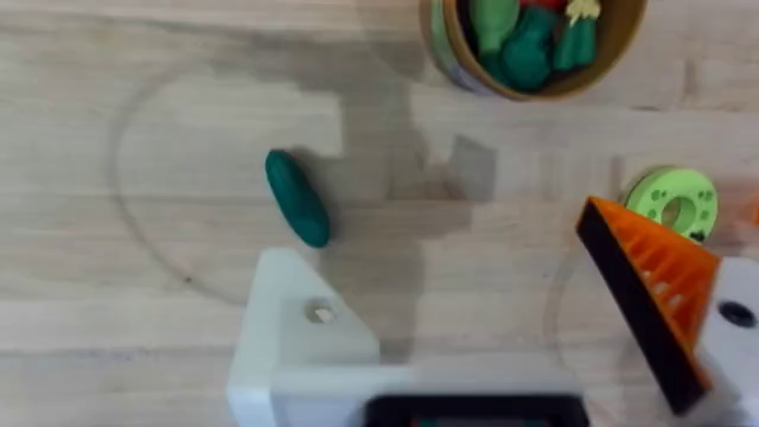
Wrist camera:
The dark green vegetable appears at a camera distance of 14 inches.
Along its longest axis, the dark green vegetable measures 4 inches.
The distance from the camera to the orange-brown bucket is 13 inches.
